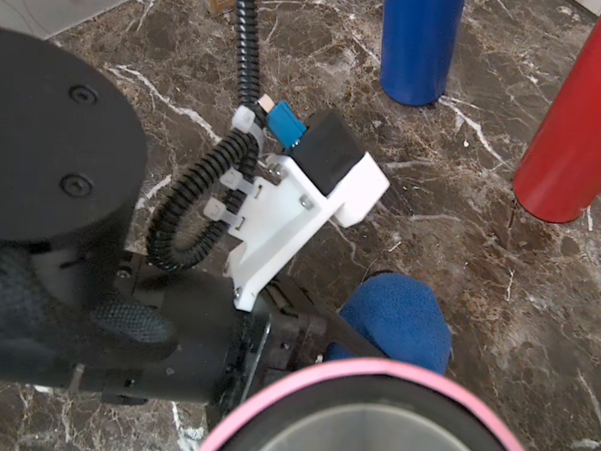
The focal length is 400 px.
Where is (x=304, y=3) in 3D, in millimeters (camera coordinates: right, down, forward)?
(9, -222, 462)

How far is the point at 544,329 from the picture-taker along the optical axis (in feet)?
0.887

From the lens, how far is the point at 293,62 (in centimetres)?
42.3

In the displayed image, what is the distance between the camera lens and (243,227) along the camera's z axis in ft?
0.635

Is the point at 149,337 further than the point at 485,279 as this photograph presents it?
No

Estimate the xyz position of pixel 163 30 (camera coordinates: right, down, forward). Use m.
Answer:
(-0.137, -0.186, 0.463)

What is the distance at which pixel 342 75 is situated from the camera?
1.338 ft

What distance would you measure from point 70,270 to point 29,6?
20.66 inches

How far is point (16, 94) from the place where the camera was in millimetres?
112

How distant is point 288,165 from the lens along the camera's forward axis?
184mm

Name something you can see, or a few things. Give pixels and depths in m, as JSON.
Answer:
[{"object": "folded blue cloth", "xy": [398, 316], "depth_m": 0.222}]

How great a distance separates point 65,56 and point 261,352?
4.20 inches

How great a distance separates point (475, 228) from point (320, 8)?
0.943 feet

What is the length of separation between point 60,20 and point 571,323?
617mm

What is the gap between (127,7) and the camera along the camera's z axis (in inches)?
19.09

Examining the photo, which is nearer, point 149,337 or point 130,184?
point 130,184

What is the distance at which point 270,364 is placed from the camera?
0.533 ft

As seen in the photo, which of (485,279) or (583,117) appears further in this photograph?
(485,279)
